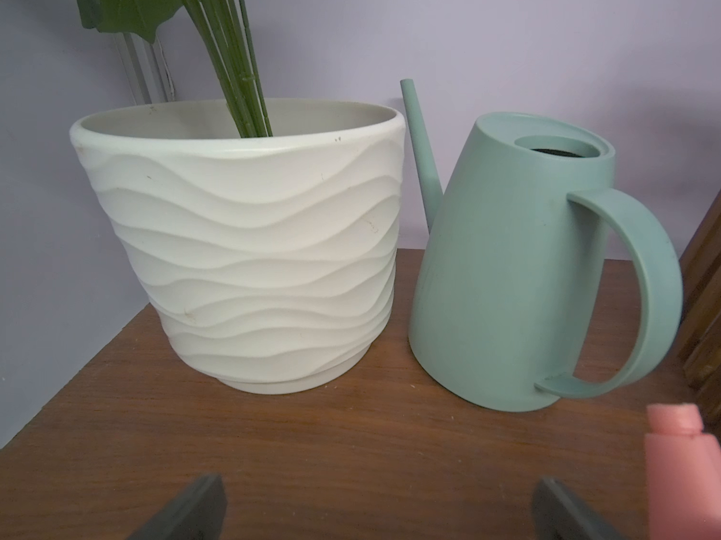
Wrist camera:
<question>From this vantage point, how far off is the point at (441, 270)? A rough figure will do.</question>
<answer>approximately 25 centimeters</answer>
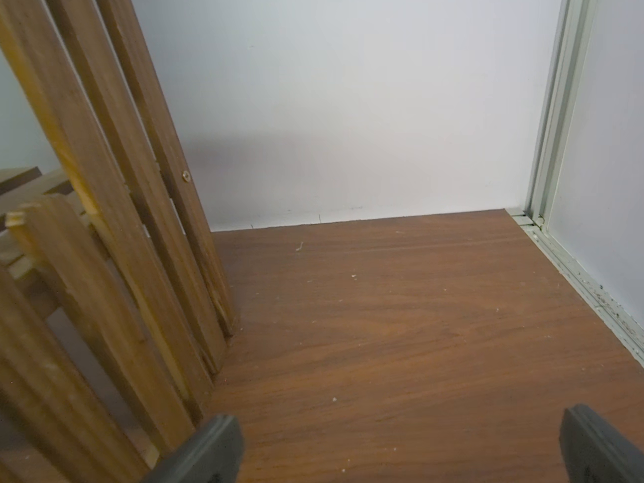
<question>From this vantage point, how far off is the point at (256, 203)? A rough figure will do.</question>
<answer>approximately 51 centimeters</answer>
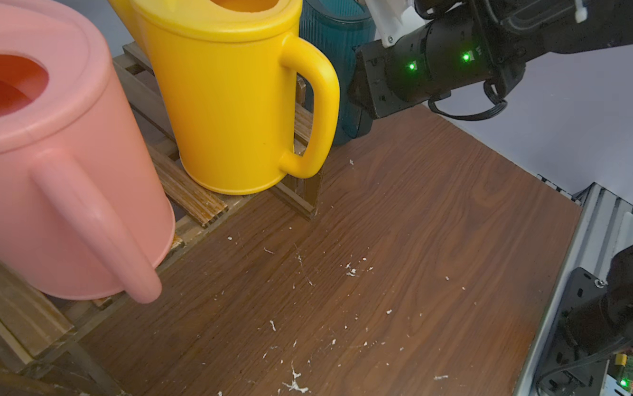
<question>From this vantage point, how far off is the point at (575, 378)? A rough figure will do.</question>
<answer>approximately 34 centimeters</answer>
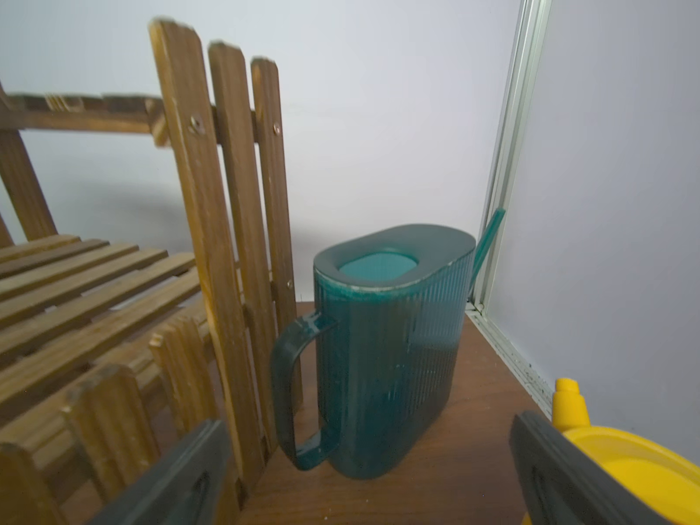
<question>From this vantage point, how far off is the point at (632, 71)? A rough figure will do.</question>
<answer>approximately 29 centimeters</answer>
